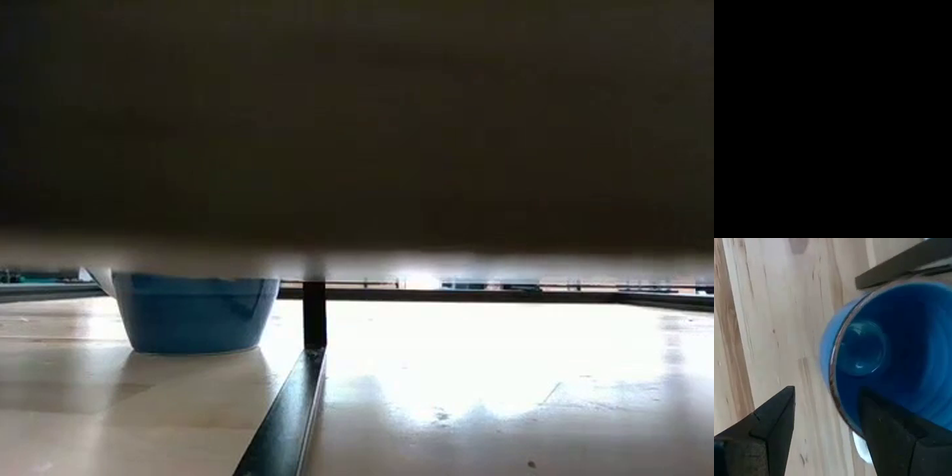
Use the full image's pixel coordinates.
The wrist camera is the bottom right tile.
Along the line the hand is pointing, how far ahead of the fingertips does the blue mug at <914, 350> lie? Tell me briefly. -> 5.6 centimetres along the approach axis.
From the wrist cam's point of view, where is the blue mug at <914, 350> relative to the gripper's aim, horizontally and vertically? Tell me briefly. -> About 6.8 centimetres right and 0.7 centimetres up.
